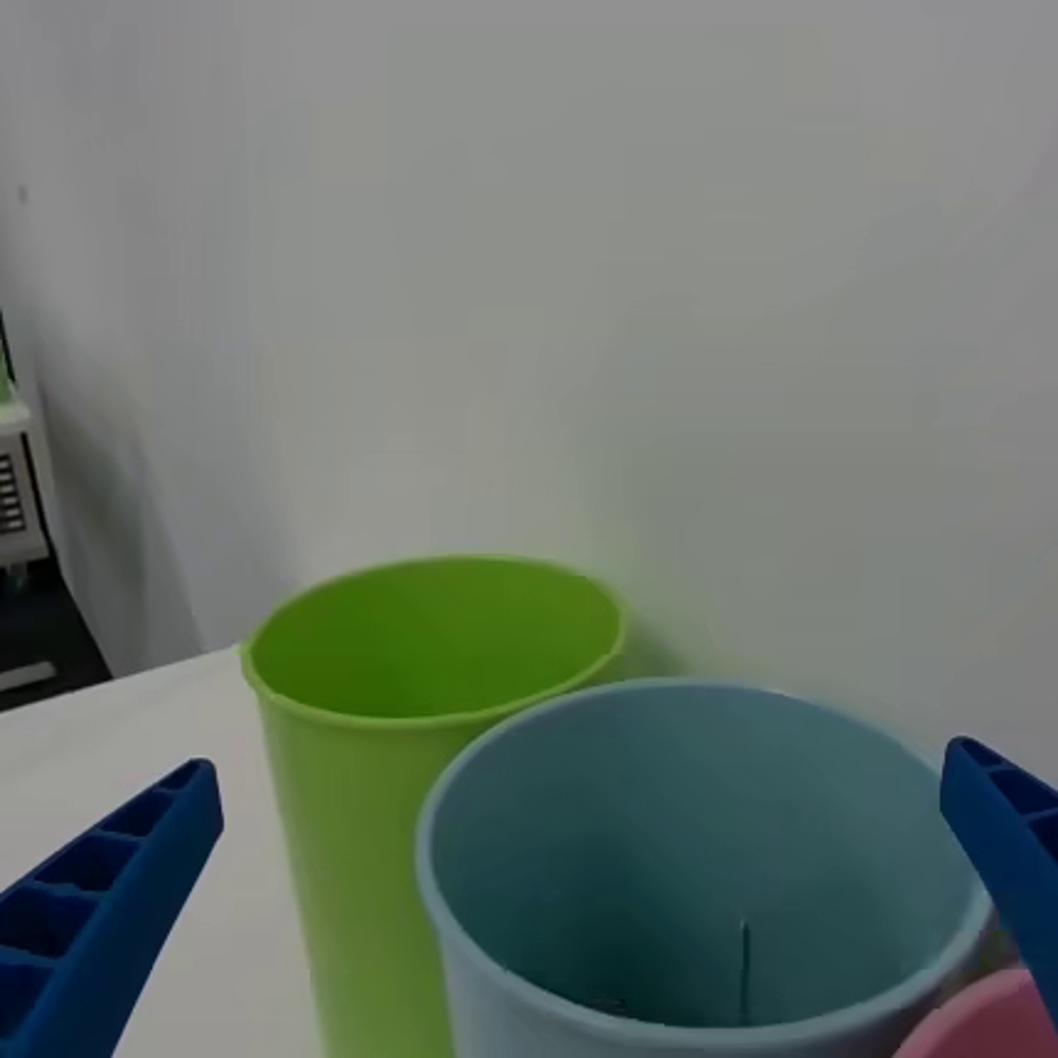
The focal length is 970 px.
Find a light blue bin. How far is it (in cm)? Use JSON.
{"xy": [695, 914], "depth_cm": 38.1}
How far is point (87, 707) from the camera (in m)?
0.812
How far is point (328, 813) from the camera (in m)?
0.369
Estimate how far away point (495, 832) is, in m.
0.335
